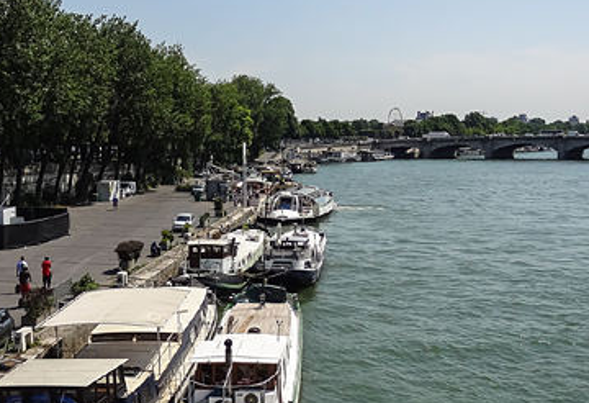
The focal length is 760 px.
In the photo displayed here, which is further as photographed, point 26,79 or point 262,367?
point 26,79

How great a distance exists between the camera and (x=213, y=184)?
71.2 m

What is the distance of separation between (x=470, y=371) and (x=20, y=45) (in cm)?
3166

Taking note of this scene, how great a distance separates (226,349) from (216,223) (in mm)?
34098

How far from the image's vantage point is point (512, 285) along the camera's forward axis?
3863cm

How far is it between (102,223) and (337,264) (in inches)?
670

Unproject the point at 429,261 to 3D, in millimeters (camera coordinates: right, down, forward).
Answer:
(7965, 3557, 45803)

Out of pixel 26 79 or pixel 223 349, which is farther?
pixel 26 79

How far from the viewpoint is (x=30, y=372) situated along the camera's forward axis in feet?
51.1

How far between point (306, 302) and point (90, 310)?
1638 centimetres

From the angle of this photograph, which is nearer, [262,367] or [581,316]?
[262,367]

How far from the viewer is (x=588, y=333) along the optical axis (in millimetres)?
29906

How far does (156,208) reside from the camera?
6196cm

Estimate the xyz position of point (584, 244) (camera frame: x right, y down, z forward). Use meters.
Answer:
(18.97, 2.86, 51.29)

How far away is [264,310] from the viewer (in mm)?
25700

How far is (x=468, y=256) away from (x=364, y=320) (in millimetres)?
17049

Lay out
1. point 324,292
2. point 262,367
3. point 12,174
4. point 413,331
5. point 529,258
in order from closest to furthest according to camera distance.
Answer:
1. point 262,367
2. point 413,331
3. point 324,292
4. point 529,258
5. point 12,174

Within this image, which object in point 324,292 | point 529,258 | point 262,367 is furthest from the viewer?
point 529,258

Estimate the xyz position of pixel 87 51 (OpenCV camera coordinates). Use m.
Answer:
(-15.43, -11.15, 55.89)

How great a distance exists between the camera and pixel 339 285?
39.3 meters

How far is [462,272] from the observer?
42.0 meters

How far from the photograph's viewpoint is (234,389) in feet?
58.9

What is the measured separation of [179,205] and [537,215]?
31.3 meters
